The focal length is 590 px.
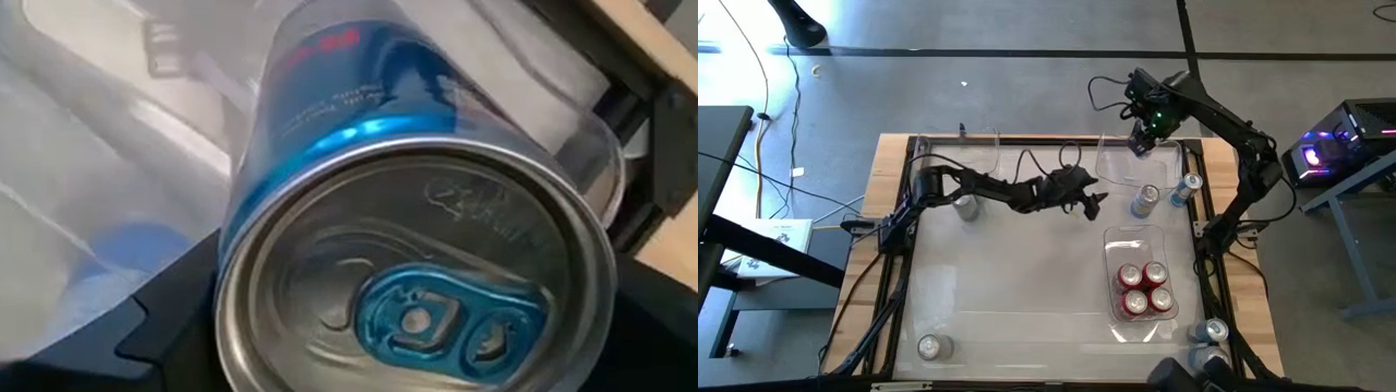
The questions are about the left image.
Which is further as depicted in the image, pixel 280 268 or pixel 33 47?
pixel 33 47

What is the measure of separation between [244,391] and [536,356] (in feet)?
0.14

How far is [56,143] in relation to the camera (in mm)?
280

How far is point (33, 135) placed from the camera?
276mm

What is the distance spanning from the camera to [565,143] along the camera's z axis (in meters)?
0.34

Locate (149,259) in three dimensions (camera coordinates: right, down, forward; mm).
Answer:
(-104, 33, 308)

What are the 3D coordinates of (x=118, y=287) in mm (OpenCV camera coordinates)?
(-114, 45, 293)

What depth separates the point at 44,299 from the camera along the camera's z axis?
30.4cm

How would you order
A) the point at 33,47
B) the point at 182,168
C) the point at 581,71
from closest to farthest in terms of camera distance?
the point at 33,47 < the point at 182,168 < the point at 581,71

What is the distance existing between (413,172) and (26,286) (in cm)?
28.7

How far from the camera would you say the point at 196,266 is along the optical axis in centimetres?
8.7

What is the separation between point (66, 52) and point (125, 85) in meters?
0.03

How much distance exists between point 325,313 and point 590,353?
0.04 m

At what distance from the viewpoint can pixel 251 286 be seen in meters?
0.08

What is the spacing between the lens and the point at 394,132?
73 mm

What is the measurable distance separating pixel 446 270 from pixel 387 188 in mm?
14

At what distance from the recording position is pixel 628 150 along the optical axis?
12.98 inches

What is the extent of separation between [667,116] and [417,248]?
0.30 m

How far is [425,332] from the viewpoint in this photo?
8.3 cm

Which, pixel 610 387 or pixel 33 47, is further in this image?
pixel 33 47

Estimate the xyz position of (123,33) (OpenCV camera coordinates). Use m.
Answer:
(-0.106, -0.077, 0.270)

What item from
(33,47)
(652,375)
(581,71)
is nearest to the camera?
(652,375)

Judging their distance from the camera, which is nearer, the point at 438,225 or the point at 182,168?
the point at 438,225
